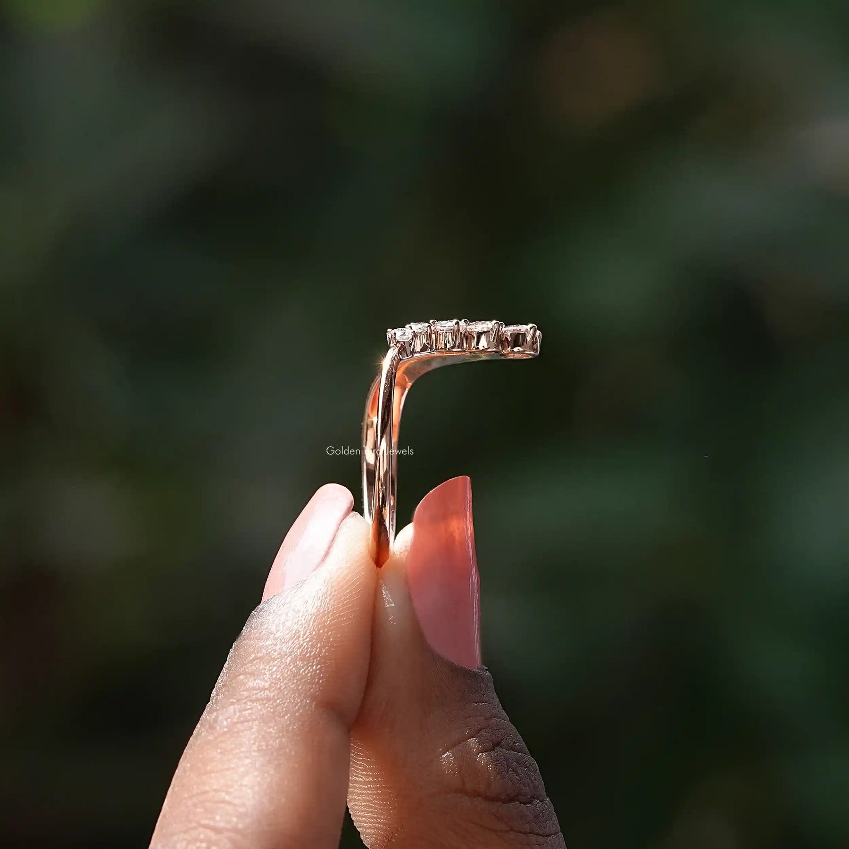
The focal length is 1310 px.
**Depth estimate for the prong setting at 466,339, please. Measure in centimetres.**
10.6 cm

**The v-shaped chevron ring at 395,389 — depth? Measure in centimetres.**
10.8 cm

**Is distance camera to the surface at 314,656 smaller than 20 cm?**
Yep

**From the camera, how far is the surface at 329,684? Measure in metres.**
0.095 m

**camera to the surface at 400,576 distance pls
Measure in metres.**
0.103 m

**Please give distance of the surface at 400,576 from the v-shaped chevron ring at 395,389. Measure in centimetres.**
1.6 cm

